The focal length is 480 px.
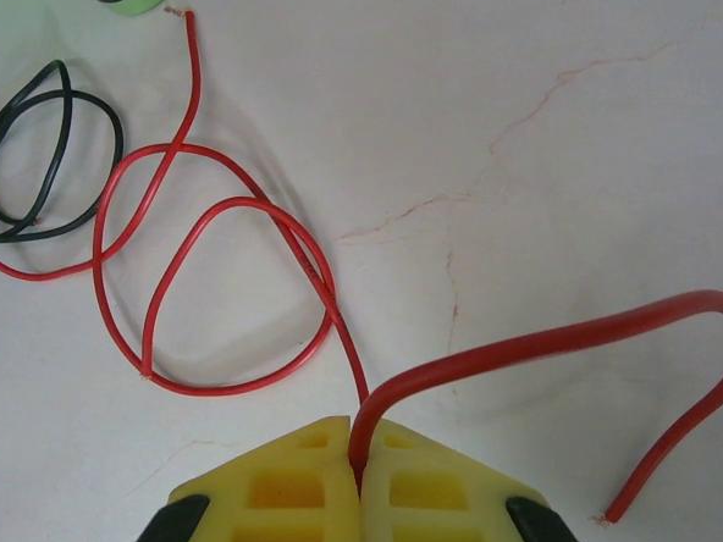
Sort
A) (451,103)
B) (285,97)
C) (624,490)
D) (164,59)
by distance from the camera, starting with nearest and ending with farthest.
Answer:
(624,490)
(451,103)
(285,97)
(164,59)

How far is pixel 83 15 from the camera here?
0.703 feet

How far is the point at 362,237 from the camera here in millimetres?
156

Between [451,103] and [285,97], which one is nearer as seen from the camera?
[451,103]

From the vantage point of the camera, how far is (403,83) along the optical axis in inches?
6.21

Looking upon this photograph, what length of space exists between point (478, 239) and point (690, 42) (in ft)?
0.253

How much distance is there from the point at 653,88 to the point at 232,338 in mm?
150

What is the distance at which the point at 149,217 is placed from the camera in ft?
0.611

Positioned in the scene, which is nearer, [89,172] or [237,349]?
[237,349]

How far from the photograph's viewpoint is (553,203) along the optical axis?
0.452 feet

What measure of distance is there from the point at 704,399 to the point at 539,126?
0.085 metres

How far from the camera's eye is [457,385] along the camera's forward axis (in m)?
0.140

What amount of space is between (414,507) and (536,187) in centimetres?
9.9

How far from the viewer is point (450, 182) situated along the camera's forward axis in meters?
0.148

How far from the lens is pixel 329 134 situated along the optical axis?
0.164 m

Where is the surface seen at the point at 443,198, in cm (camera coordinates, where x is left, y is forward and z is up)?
(-2.5, 14.9, 2.2)

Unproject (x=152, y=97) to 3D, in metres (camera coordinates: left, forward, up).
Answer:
(0.086, 0.194, 0.071)

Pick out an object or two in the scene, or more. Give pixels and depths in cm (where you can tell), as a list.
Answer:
- red cable (537, 343)
- counter (574, 127): 13.8 cm
